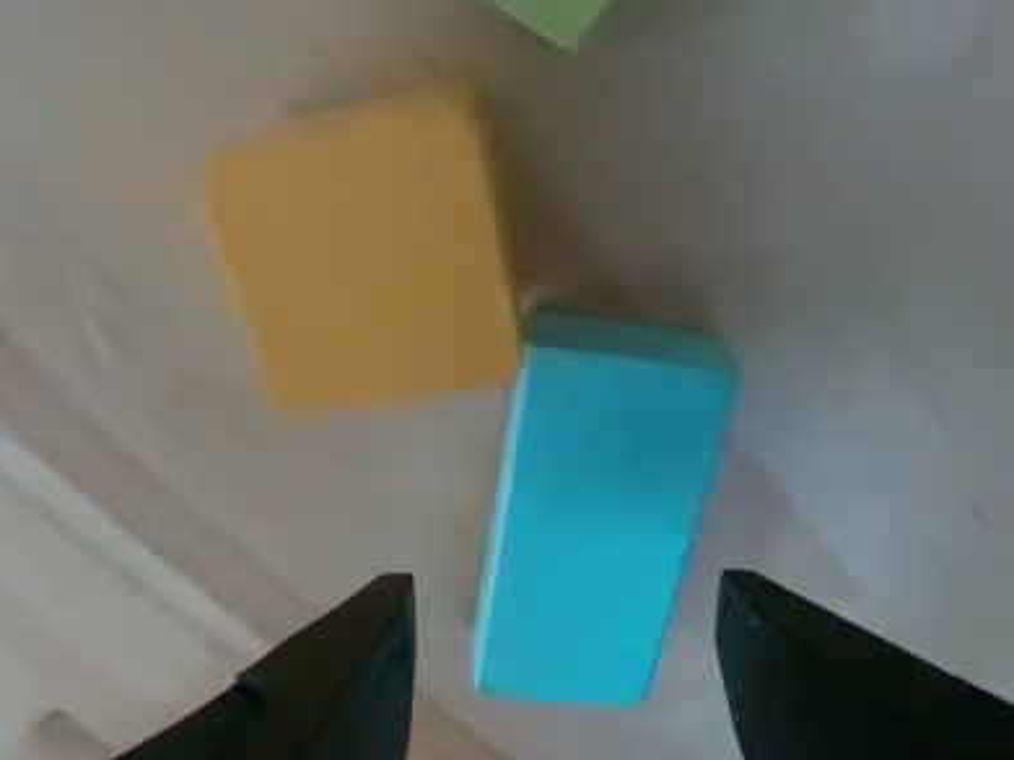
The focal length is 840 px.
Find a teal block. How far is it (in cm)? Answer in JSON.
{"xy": [600, 517], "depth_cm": 12.1}
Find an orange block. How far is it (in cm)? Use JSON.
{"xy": [369, 242], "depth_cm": 8.9}
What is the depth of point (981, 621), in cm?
14.9
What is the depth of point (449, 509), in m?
0.141
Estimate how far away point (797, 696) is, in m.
0.083
